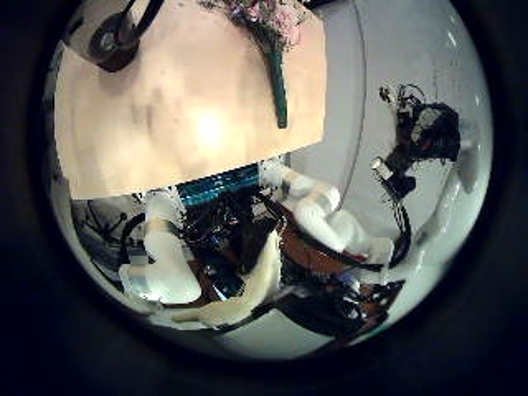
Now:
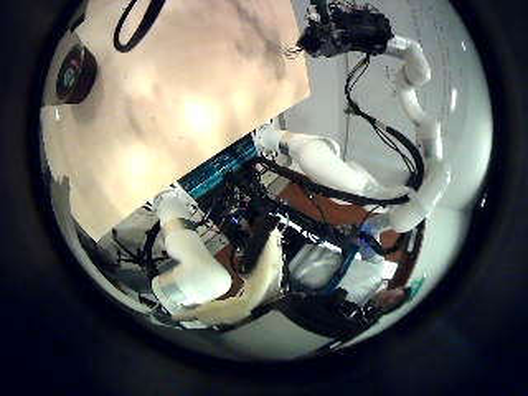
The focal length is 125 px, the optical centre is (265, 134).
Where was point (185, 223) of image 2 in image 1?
[170, 227]
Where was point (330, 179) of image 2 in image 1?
[323, 226]
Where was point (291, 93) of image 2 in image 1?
[305, 134]
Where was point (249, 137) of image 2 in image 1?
[255, 166]
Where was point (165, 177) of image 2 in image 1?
[166, 177]
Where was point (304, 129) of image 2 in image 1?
[307, 169]
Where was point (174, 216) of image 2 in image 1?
[161, 216]
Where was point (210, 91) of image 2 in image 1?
[233, 113]
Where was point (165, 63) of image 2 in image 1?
[202, 74]
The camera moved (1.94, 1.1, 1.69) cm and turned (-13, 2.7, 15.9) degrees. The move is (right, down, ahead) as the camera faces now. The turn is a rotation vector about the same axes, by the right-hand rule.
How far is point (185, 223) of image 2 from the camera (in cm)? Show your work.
Same point in image 1: (170, 227)
Lens distortion: too large to triangulate
Depth ≈ 23.5 cm
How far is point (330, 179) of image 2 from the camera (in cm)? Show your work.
Same point in image 1: (323, 226)
Lens distortion: too large to triangulate
Depth ≈ 28.7 cm
